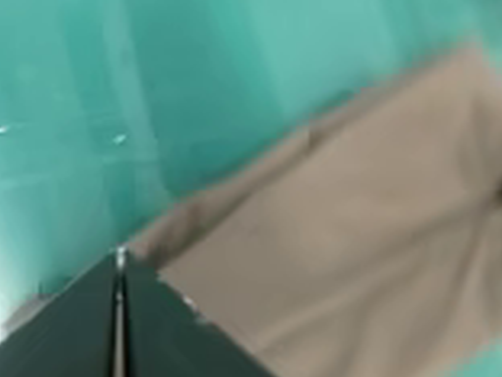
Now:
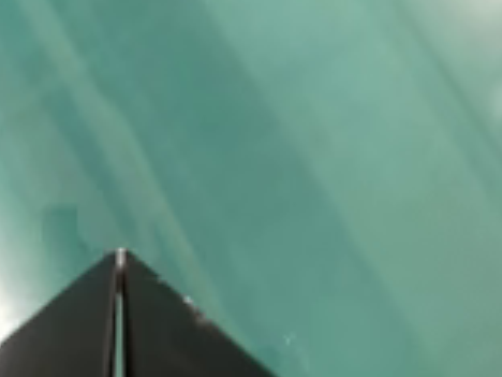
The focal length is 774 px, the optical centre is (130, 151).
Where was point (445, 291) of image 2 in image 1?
out of view
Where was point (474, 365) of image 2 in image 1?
out of view
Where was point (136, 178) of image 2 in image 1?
[324, 286]
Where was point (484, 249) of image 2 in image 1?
out of view
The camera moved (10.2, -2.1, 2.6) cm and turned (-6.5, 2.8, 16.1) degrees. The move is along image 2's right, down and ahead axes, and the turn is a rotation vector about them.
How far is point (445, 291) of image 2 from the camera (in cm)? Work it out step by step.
In image 1: out of view, so can't triangulate
Depth ≈ 46.3 cm
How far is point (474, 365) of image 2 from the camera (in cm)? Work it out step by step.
In image 1: out of view, so can't triangulate
Depth ≈ 45.9 cm
